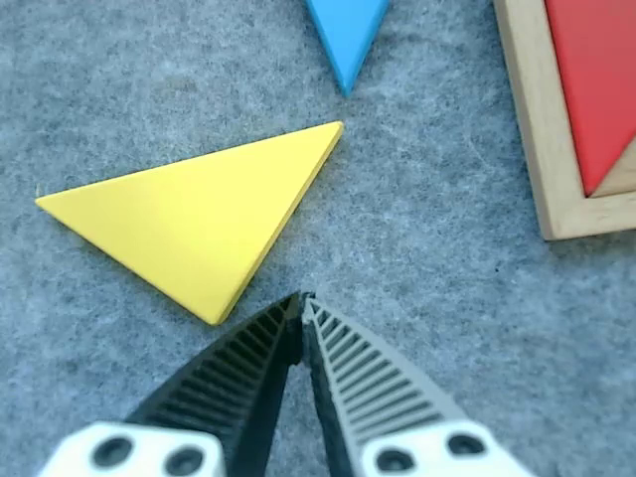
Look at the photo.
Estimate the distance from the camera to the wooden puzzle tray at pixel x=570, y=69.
roughly 115 millimeters
